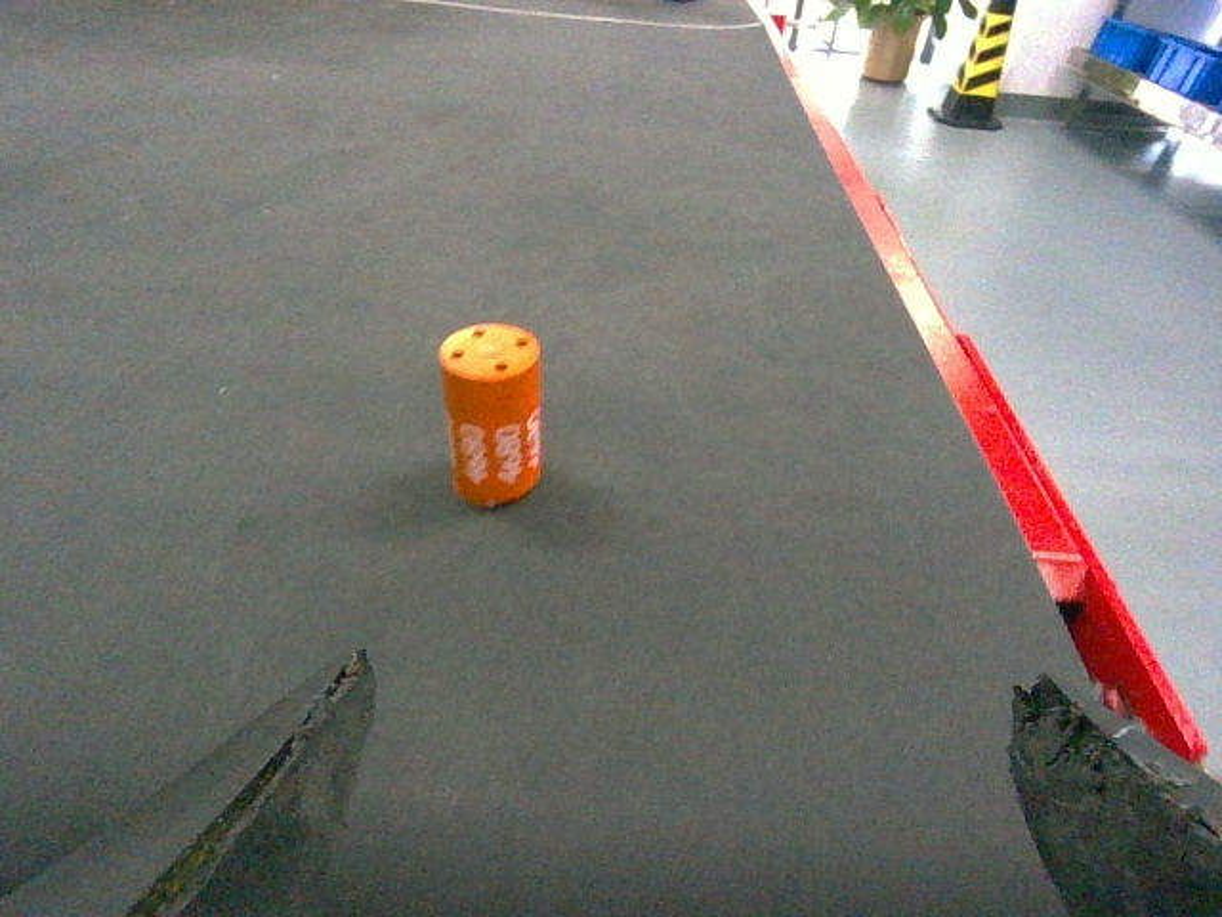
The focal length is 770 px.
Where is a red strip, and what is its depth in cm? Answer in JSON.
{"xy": [1114, 648], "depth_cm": 35.8}
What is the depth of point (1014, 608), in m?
0.35
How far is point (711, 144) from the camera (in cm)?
84.0
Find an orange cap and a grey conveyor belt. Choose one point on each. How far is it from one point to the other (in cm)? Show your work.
Orange cap: pixel (489, 362), depth ≈ 33.3 cm
Grey conveyor belt: pixel (701, 679), depth ≈ 31.4 cm
Difference across the image ≈ 16.1 cm
Depth difference = 33.3 − 31.4 = 1.9 cm
Straight-line distance = √(difference across the image² + depth difference²) = √(16.1² + 1.9²) = 16.2 cm
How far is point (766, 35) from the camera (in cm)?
125.0
